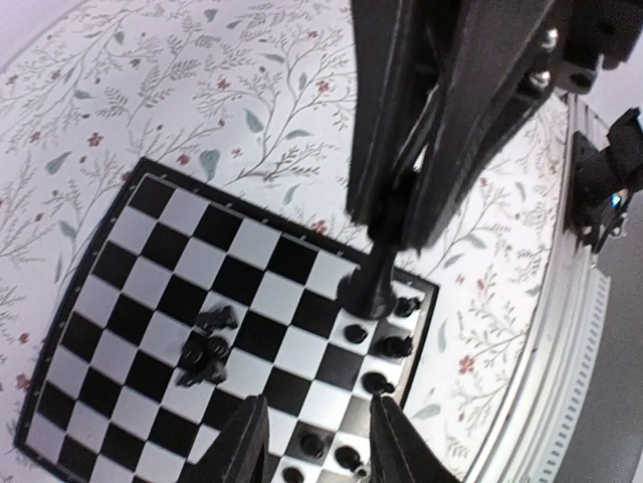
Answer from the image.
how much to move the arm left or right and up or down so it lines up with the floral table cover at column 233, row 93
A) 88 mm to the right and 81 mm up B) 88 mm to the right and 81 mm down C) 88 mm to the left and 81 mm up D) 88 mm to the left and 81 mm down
C
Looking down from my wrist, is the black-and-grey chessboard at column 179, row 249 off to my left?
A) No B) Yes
B
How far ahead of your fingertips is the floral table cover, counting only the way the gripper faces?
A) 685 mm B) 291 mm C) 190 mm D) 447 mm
B
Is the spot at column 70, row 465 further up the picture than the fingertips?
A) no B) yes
A
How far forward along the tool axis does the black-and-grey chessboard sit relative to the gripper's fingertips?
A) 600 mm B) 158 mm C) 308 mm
B
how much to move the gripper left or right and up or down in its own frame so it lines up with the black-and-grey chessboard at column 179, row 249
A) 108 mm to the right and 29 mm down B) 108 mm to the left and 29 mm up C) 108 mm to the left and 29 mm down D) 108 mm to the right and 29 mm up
C
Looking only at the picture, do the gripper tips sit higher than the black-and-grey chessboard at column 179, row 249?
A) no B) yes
A
